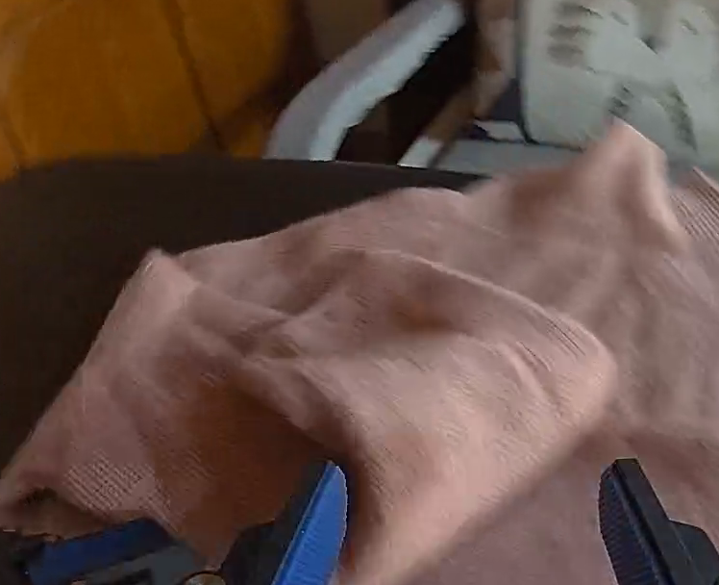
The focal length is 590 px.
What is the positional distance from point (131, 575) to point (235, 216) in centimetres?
29.4

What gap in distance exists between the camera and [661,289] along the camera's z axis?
238mm

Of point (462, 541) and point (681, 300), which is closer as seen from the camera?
point (462, 541)

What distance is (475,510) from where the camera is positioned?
0.18m

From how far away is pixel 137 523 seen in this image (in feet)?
0.62

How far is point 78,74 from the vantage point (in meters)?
0.83

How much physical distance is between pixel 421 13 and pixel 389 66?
15.2 cm

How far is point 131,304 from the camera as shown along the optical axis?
0.31 m

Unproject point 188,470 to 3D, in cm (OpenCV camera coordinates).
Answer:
(-7.3, 7.2, 23.1)

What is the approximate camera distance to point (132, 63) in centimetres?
91.6

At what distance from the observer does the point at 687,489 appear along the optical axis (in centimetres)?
16.8

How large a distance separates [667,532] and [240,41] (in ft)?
4.01

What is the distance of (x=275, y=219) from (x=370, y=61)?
0.30 metres

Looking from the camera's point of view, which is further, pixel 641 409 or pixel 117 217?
pixel 117 217

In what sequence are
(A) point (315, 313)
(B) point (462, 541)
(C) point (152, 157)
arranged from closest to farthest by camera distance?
(B) point (462, 541) → (A) point (315, 313) → (C) point (152, 157)

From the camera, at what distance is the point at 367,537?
0.17 m

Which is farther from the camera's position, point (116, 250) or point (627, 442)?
point (116, 250)

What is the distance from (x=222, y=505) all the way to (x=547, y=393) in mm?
132

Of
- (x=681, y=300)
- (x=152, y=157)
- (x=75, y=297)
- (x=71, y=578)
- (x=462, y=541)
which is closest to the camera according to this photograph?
(x=71, y=578)

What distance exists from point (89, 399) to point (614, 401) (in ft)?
0.79

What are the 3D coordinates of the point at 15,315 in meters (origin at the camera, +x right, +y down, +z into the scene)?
(-0.293, 0.015, 0.436)

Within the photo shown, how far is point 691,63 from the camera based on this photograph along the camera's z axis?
1.807ft

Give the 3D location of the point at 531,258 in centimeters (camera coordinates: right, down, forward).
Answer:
(8.2, -1.7, 27.5)
